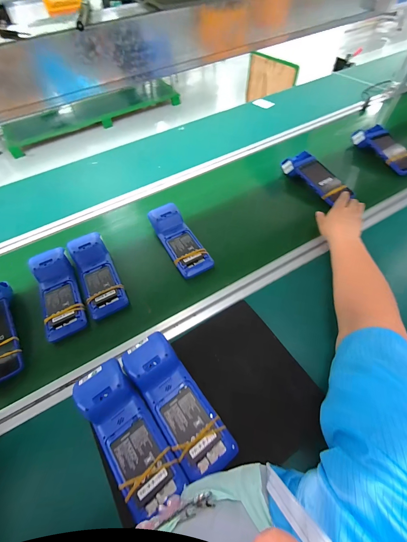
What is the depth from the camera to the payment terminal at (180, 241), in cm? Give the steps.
Edges: (156, 208), (201, 273)
True size across the line of sight ≈ 19.8 cm
Size in the image = sqrt((201 - 156)^2 + (273 - 208)^2) = 79 px
Focal length ≈ 240 px
Distance from the camera = focal length * true size / size in the image = 240 * 19.8 / 79 = 60.2 cm
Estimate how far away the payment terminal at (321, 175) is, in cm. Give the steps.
Edges: (296, 155), (352, 195)
True size across the line of sight ≈ 19.8 cm
Size in the image = sqrt((352 - 296)^2 + (195 - 155)^2) = 69 px
Distance from the camera = focal length * true size / size in the image = 240 * 19.8 / 69 = 68.9 cm
